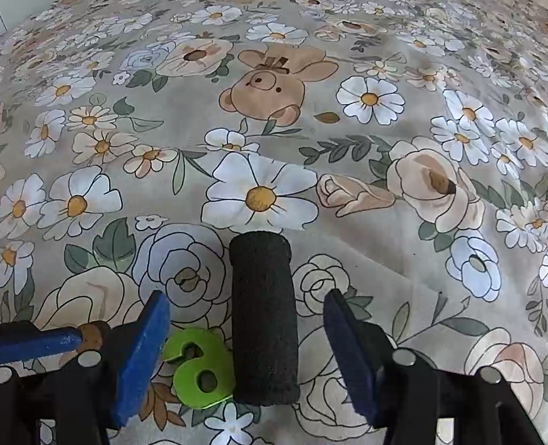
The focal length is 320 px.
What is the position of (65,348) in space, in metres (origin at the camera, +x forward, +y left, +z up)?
(0.111, 0.092, -0.058)

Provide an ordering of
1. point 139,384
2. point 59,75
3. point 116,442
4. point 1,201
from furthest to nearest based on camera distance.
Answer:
point 59,75, point 1,201, point 116,442, point 139,384

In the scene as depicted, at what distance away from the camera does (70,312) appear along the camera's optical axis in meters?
0.155

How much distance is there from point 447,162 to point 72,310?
0.287m

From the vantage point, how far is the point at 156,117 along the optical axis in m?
0.250

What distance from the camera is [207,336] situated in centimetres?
15.3

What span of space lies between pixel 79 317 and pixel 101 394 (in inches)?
4.65

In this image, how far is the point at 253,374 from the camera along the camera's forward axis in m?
0.128

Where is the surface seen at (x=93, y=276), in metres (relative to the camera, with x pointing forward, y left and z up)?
(0.168, 0.110, -0.034)

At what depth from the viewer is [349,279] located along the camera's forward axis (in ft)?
0.563

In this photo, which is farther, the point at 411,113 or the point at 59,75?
the point at 59,75

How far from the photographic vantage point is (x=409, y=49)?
0.339m

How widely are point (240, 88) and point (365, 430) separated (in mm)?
281

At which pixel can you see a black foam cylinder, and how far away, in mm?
(263, 321), 138 mm

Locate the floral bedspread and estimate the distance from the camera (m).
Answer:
(351, 89), 0.274 m

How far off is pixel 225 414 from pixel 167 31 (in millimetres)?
455

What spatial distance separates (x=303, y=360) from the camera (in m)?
0.152

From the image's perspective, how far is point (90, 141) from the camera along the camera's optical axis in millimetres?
232

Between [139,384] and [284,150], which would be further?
[284,150]
